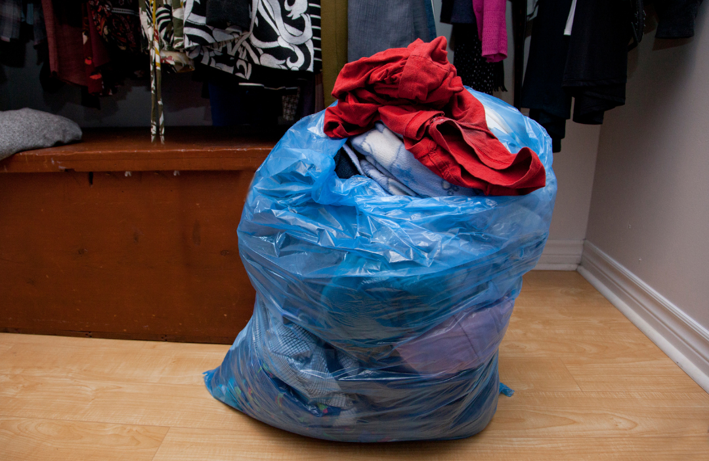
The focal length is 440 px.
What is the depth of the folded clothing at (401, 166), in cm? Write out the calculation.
Endpoints: (375, 123), (477, 194)
True span ≈ 18.4 cm
Span in pixels = √((477 - 375)² + (194 - 123)²) = 124 px
Distance from the camera = focal length · true span / span in pixels = 440 · 18.4 / 124 = 65.3 cm
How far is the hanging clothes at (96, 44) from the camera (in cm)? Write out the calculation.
Endpoints: (87, 2), (93, 95)
True span ≈ 23.9 cm
Span in pixels = √((93 - 87)² + (95 - 2)²) = 93 px
Distance from the camera = focal length · true span / span in pixels = 440 · 23.9 / 93 = 113.1 cm
